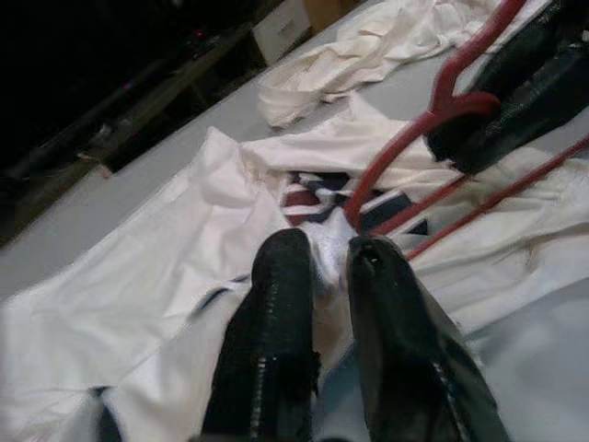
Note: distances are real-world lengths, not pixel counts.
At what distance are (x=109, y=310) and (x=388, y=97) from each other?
1.198ft

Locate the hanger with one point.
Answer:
[407,133]

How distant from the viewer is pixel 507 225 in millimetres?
224

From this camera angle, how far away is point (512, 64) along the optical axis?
13.5cm

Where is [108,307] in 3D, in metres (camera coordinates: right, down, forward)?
(-0.171, 0.078, 0.341)

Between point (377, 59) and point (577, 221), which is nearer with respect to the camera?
point (577, 221)

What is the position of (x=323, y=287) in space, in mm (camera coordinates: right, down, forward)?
(7, 17, 95)

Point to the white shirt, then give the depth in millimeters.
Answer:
(324, 261), 97 millimeters

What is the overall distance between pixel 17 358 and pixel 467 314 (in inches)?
15.04

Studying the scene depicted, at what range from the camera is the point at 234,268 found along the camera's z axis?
29.6cm

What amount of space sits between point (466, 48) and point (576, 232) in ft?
0.529

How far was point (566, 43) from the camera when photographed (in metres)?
0.129

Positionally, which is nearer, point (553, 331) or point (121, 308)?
point (553, 331)

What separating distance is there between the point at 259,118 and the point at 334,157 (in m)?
0.252

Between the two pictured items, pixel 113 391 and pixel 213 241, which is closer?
pixel 113 391

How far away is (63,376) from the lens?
0.956ft

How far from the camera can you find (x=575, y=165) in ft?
0.762

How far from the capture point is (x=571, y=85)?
0.408 feet

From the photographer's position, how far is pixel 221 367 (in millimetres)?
62
